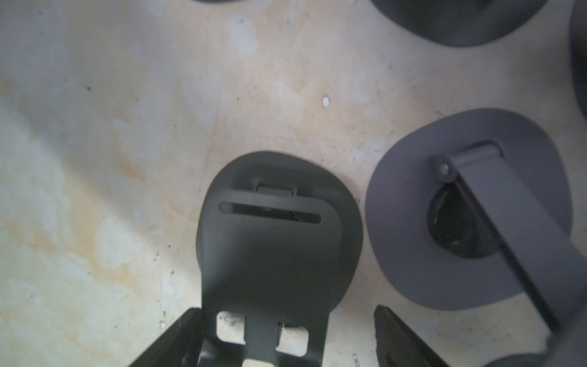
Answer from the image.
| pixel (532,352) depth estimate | 0.096 meters. |
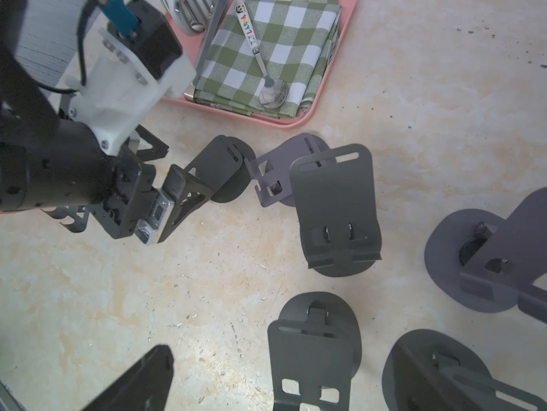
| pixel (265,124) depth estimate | 0.302 meters. |
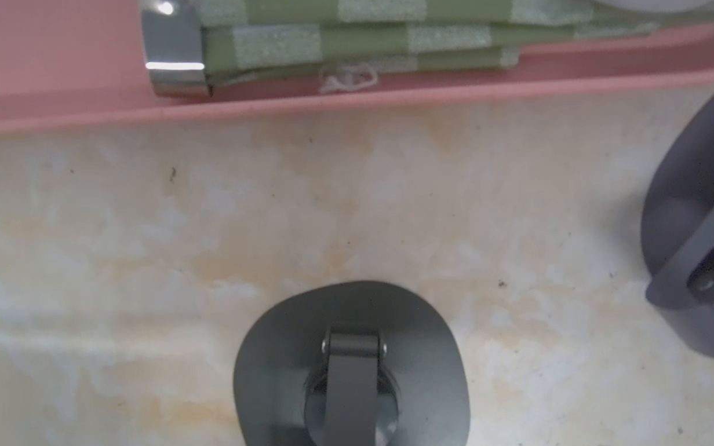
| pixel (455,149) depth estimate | 0.129 meters. |
